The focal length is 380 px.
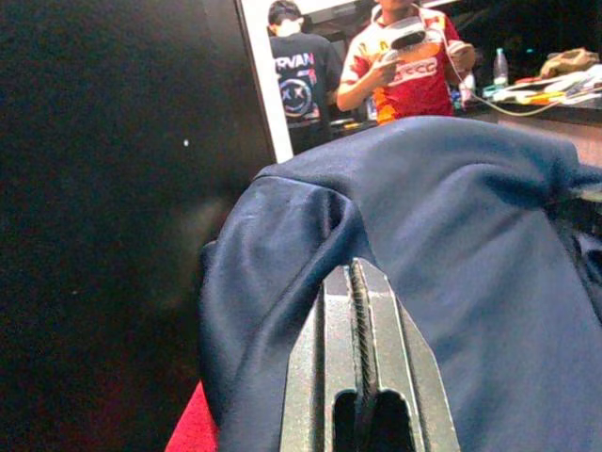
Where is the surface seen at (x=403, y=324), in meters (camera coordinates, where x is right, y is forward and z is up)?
(0.021, 0.081, -0.021)

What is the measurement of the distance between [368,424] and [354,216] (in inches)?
3.02

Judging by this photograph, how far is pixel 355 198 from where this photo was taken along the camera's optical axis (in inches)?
5.47

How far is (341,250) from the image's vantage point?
120 millimetres

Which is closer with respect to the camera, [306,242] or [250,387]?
[250,387]

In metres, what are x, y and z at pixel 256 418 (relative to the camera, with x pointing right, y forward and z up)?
(-0.010, 0.080, -0.040)

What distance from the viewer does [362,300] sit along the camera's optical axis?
0.086m

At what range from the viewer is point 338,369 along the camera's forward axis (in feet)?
0.233

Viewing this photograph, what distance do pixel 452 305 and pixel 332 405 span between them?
7.2 cm

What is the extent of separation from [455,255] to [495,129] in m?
0.080

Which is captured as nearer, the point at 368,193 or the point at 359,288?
the point at 359,288

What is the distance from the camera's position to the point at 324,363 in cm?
7.3

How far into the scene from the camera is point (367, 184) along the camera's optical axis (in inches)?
5.66

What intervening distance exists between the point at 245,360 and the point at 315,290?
0.026 m

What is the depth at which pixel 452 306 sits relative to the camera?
0.122 metres

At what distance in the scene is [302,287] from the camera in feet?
0.340

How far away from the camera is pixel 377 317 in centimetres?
8.1

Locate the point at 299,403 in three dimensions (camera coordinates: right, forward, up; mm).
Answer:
(-1, 67, -31)

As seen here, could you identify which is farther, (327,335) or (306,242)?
(306,242)

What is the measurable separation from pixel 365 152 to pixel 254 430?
0.374 ft

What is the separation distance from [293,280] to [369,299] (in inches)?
1.15
